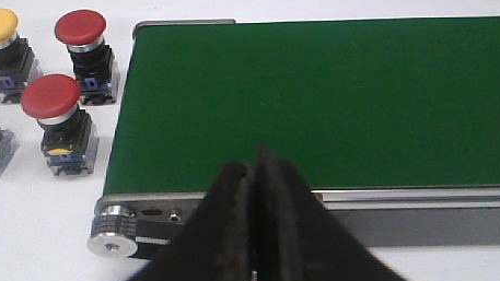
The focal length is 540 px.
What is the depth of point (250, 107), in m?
0.357
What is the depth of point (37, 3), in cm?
54.7
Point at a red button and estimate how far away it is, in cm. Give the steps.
Position in the image: (50, 95)
Edges: (22, 96), (79, 96)
Apparent span = 79 - 22 = 57 px
Physical span: about 3.8 cm
Depth = focal length * physical span / apparent span = 540 * 3.8 / 57 = 36.0 cm
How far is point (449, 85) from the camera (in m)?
0.366
